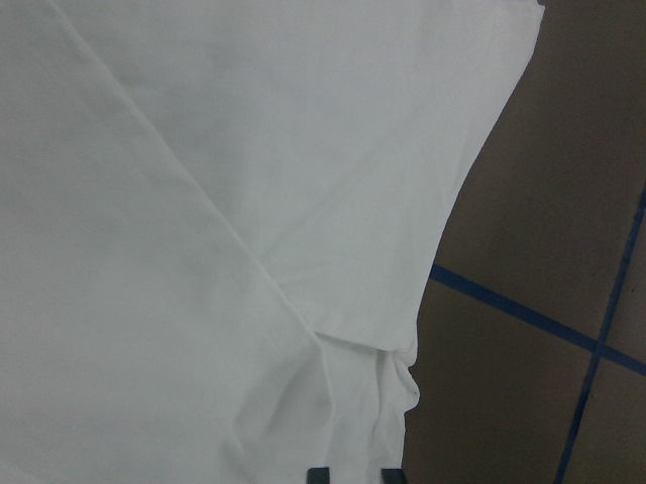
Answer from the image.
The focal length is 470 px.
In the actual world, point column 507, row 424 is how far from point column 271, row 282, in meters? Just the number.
0.213
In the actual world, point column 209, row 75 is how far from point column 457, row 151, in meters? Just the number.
0.160
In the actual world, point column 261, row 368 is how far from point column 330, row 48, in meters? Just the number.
0.176
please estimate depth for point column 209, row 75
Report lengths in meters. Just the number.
0.227
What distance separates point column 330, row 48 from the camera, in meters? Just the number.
0.256
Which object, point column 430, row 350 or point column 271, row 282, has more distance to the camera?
point column 430, row 350
